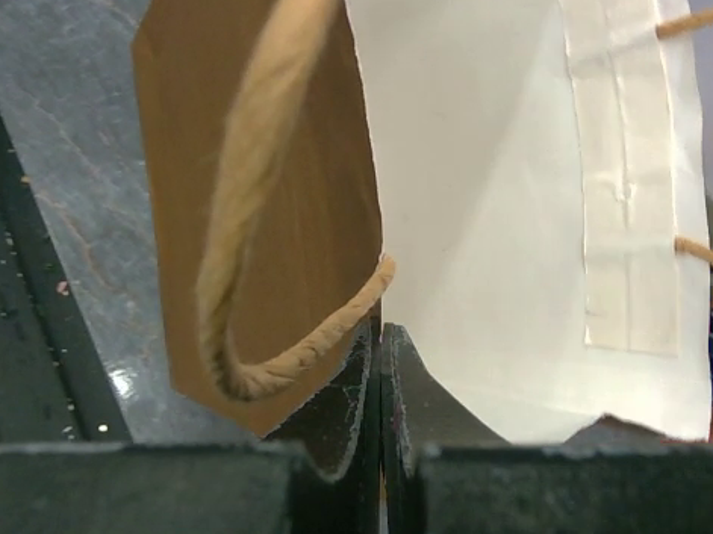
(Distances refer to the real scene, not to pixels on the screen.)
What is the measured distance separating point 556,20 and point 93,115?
0.393m

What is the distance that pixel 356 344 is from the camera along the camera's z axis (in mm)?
134

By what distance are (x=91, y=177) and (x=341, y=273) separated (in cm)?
38.2

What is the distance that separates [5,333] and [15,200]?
10.9 cm

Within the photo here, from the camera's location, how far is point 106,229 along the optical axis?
46.7 cm

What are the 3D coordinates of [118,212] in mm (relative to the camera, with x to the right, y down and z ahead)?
(-186, -43, 476)

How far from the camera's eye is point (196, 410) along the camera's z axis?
16.55 inches

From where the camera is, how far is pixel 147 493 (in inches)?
1.32

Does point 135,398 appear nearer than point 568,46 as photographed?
No

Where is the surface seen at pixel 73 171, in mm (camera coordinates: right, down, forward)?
(-225, -76, 482)

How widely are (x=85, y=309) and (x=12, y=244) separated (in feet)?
0.239

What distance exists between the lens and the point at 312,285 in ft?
0.620

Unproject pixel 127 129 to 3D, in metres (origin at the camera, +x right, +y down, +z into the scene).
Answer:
(-0.195, -0.118, 0.516)

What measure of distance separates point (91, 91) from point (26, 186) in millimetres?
112

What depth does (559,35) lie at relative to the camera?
0.959ft

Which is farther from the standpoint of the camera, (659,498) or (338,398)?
(338,398)

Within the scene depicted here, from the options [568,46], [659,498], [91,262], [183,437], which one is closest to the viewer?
[659,498]

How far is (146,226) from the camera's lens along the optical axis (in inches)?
18.79

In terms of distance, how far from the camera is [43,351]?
410 mm

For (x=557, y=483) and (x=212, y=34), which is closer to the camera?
(x=557, y=483)

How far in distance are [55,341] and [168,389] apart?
3.27 inches

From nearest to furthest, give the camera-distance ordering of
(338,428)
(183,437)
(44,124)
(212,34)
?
(338,428), (212,34), (183,437), (44,124)

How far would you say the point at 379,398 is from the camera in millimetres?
114
